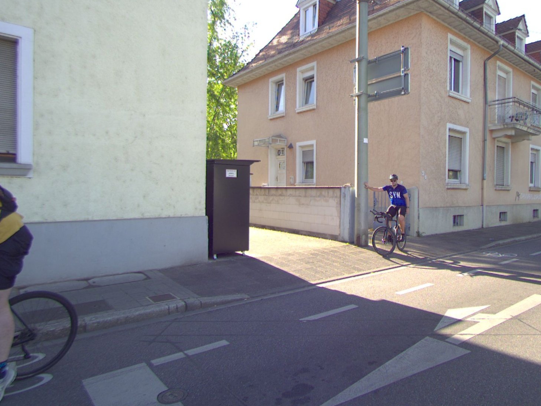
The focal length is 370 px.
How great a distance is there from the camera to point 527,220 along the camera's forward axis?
56.5ft

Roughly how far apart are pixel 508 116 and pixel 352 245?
12220 millimetres

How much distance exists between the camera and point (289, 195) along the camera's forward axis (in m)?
11.9

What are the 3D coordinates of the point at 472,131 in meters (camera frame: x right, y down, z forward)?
(7.88, -2.67, 13.75)

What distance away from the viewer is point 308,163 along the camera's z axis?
16894mm

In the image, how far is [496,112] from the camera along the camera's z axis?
15.0m

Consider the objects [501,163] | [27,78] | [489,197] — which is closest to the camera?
[27,78]

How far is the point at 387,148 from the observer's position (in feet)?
42.0

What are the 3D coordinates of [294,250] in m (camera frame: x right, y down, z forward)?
(0.56, 1.04, 8.54)

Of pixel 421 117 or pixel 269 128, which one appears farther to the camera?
pixel 269 128

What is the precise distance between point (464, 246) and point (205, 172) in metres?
7.31

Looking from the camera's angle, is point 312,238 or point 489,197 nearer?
point 312,238

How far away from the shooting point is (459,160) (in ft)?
44.8

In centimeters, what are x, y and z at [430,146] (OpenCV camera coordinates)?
(539, -184, 1204)

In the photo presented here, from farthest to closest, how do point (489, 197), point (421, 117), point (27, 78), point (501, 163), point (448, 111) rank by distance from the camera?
point (501, 163) → point (489, 197) → point (448, 111) → point (421, 117) → point (27, 78)

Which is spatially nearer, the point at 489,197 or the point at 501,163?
the point at 489,197

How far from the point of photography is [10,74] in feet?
18.5

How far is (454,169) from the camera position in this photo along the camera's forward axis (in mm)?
13985

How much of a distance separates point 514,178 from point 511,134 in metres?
1.96

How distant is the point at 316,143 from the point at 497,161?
309 inches

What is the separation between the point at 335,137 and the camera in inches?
585

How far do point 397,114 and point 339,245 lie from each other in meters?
5.82

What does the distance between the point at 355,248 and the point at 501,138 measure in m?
11.2
